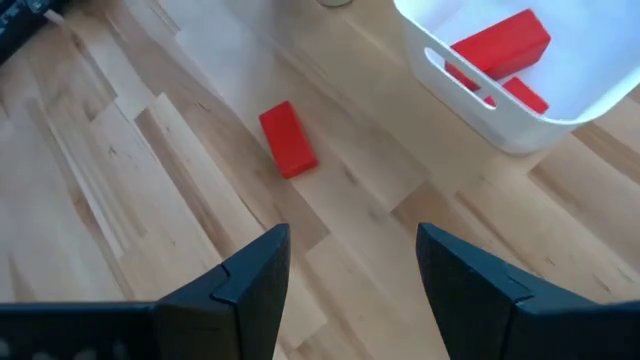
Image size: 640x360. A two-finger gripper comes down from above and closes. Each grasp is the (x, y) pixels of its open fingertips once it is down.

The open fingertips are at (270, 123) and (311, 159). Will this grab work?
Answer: No

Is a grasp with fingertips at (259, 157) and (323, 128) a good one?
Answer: Yes

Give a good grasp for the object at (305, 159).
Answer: [[263, 154], [317, 127]]

